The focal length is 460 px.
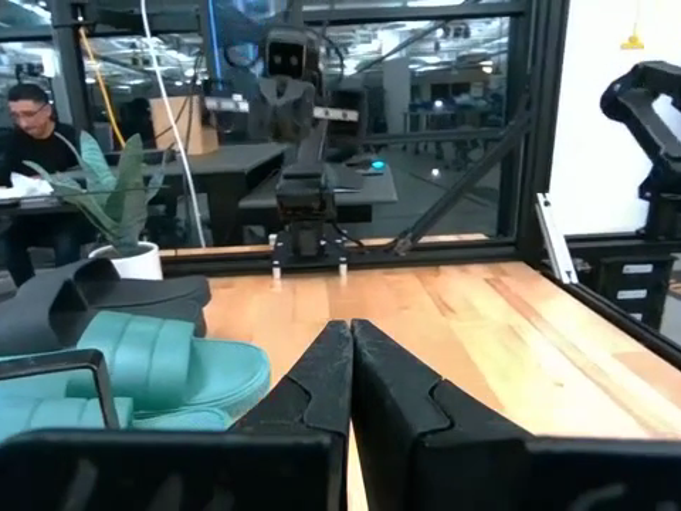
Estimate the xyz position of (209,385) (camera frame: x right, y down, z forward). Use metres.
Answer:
(-0.095, 0.094, 0.324)

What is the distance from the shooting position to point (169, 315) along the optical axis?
42.4 cm

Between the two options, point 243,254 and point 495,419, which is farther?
point 243,254

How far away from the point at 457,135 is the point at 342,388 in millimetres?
3240

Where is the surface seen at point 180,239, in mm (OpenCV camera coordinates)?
(-388, -39, 1091)

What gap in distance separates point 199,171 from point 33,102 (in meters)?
1.62

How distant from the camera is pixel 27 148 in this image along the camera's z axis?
212.5cm

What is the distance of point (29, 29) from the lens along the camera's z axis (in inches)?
112.76

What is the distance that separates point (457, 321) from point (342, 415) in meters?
0.54

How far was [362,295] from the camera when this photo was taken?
2.174 ft

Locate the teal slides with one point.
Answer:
(119, 371)

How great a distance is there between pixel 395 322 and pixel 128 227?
0.39 meters

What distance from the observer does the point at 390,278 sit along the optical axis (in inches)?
28.80

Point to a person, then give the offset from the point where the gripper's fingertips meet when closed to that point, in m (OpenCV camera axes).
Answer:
(29, 121), offset (-1.502, -0.667, 1.989)

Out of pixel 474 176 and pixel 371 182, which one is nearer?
pixel 474 176

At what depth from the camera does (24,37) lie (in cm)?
284.1

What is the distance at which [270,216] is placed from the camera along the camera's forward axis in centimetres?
105.0

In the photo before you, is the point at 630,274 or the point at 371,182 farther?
the point at 371,182

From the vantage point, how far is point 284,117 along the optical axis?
0.49 m
